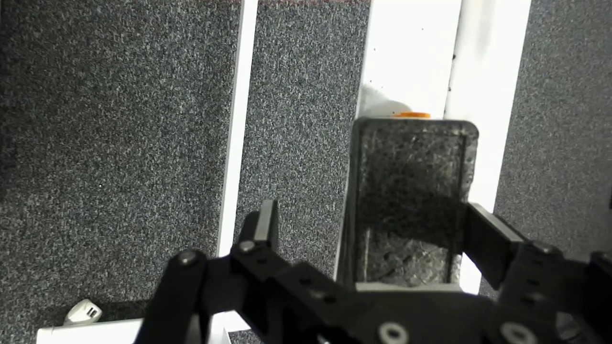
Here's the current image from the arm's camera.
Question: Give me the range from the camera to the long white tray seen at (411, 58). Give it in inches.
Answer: 7.3in

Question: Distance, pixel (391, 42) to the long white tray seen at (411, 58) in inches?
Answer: 0.6in

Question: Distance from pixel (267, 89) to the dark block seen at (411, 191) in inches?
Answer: 33.2in

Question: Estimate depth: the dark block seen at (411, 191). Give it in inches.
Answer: 5.9in

